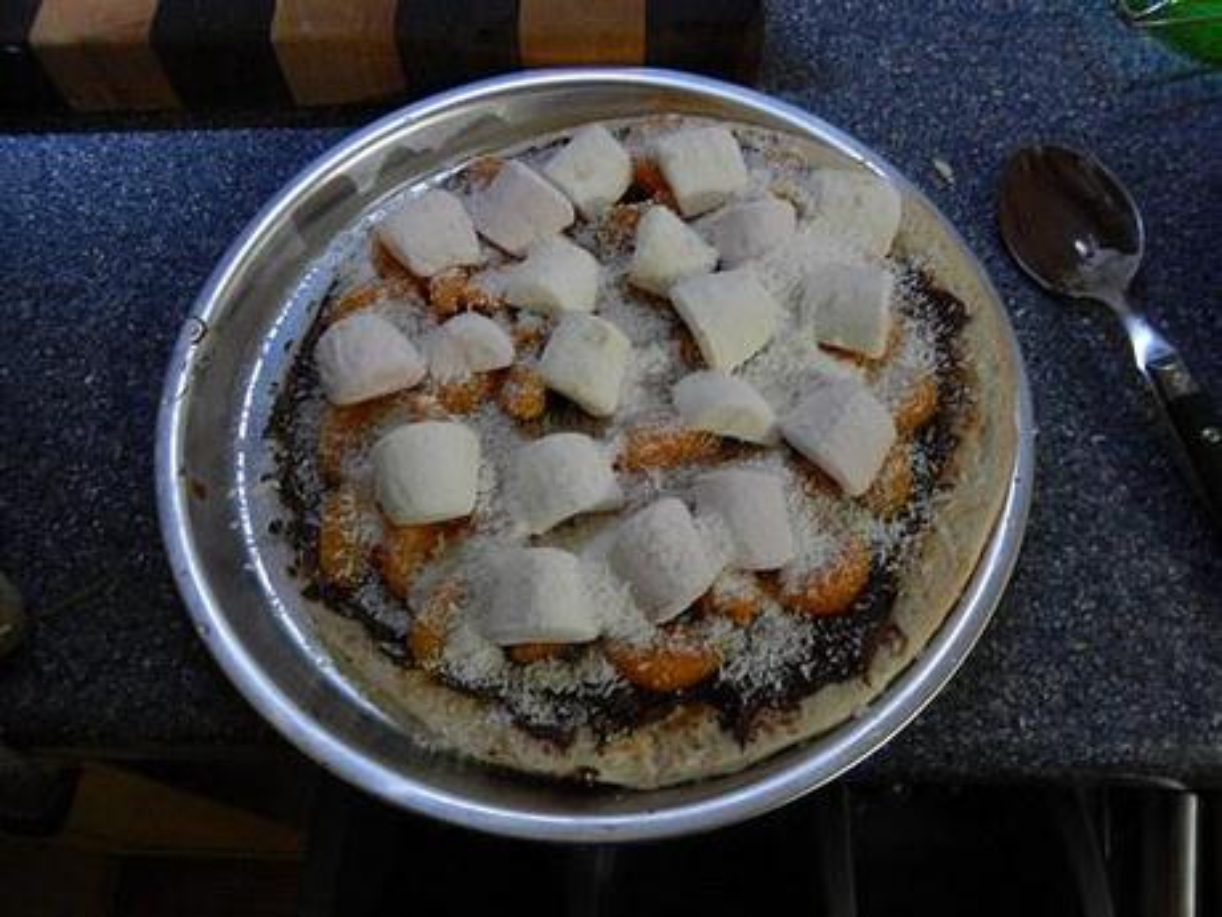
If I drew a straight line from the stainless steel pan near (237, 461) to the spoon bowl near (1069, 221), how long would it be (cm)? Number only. 32
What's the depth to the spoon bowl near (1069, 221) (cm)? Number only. 69
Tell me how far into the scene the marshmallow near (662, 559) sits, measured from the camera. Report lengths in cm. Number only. 58
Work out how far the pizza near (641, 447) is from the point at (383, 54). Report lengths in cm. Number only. 22
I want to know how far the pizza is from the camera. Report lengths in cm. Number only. 61
